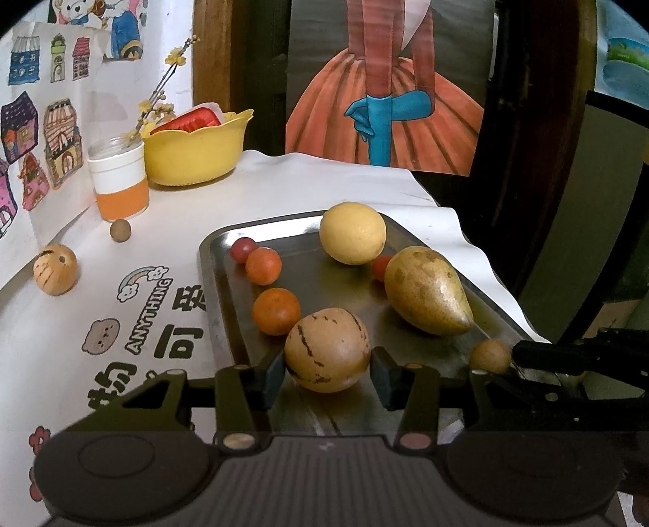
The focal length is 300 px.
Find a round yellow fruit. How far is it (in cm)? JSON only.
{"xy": [352, 229], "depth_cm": 24.4}
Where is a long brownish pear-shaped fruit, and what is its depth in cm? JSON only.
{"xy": [424, 290], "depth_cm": 18.6}
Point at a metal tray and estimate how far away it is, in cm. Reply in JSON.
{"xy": [319, 280], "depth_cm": 25.3}
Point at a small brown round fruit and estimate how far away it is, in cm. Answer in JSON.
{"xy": [490, 355], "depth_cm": 16.5}
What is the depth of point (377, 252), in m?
0.26
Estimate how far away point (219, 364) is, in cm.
16.3
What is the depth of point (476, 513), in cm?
3.4
